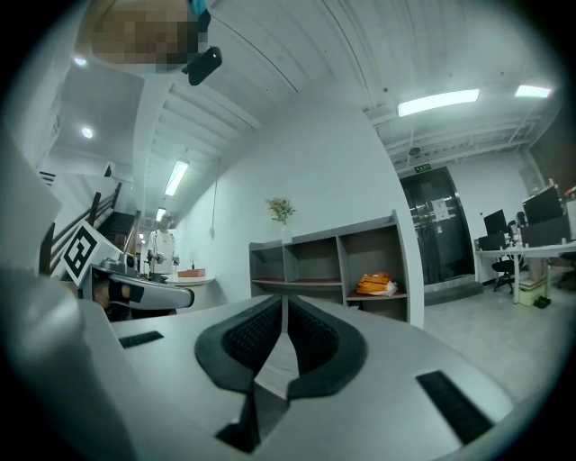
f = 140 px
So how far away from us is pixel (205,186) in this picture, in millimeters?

2201 millimeters

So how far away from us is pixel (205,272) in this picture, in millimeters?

1685 millimeters

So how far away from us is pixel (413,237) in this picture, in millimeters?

488 millimeters

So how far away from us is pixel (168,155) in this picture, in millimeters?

1698 millimeters

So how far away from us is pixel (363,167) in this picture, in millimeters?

679 millimeters

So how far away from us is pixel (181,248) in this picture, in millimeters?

2736 millimeters

